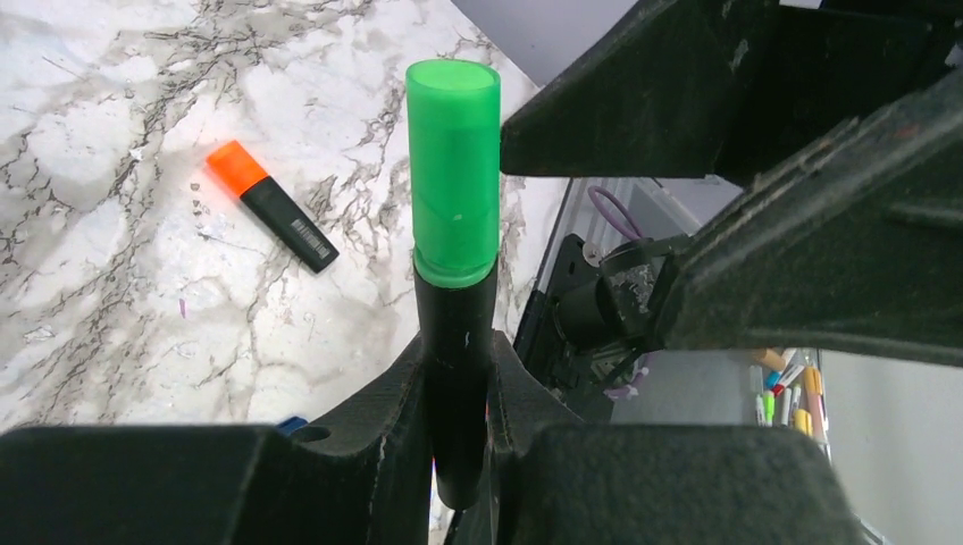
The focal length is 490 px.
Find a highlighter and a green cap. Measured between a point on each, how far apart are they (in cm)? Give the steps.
Highlighter: pixel (232, 164), depth ≈ 33.1 cm
Green cap: pixel (452, 85), depth ≈ 7.1 cm
Gap in the image plane ≈ 17.4 cm
Depth gap = 33.1 − 7.1 = 26.0 cm
Distance = √(gap in the image plane² + depth gap²) = √(17.4² + 26.0²) = 31.3 cm
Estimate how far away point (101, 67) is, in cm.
31.4
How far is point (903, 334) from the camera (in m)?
0.085
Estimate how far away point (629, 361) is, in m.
0.425
